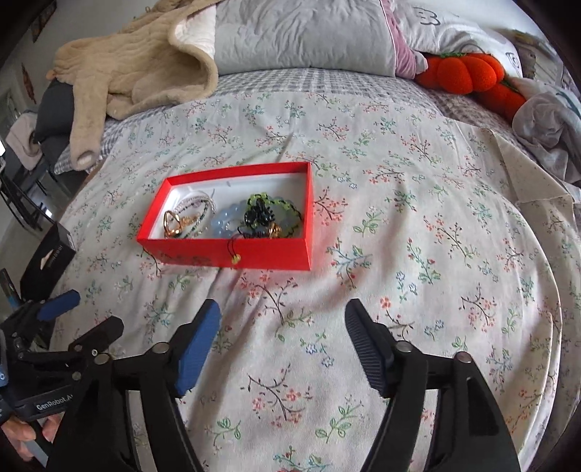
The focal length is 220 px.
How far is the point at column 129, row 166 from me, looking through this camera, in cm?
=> 39.9 cm.
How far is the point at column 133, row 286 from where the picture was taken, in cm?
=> 23.0 cm.
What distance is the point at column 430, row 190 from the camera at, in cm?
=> 24.2 cm.
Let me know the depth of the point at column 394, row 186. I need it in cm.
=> 25.5 cm.
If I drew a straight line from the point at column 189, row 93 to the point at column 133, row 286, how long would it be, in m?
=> 0.458 m.
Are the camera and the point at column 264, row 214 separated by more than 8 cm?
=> Yes.
